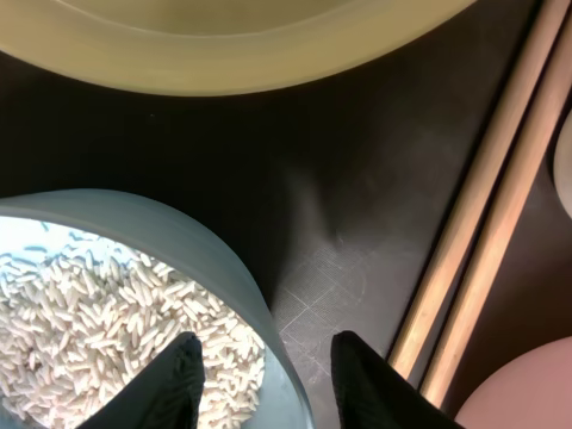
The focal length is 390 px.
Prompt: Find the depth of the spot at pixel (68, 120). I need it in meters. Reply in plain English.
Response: The spot at pixel (68, 120) lies at roughly 0.10m from the camera.

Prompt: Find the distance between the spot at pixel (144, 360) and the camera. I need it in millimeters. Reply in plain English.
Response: The camera is separated from the spot at pixel (144, 360) by 118mm.

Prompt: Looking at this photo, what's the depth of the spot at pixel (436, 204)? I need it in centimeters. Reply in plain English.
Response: Along the camera's viewing axis, the spot at pixel (436, 204) is 12cm out.

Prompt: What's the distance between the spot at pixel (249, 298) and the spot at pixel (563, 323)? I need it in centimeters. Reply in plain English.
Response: The distance separating the spot at pixel (249, 298) and the spot at pixel (563, 323) is roughly 11cm.

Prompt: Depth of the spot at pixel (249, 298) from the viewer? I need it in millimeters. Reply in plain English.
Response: From the lens, the spot at pixel (249, 298) is about 97mm away.

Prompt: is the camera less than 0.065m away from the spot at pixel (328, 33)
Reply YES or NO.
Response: NO

